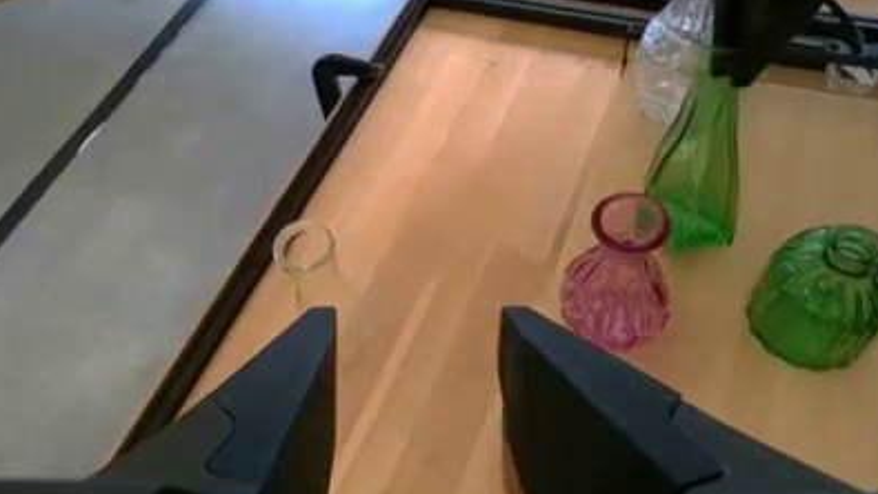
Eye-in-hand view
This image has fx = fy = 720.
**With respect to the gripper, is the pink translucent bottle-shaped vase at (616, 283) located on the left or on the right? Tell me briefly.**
Right, I think.

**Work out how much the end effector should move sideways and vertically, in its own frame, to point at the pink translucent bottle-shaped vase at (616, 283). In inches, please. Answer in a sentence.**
Move 5 inches to the right and 4 inches down.

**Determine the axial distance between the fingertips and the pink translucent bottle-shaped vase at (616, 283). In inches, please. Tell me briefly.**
10 inches along the approach axis.

